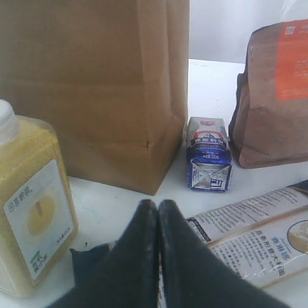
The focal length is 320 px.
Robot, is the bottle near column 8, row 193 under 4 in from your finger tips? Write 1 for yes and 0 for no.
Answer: 0
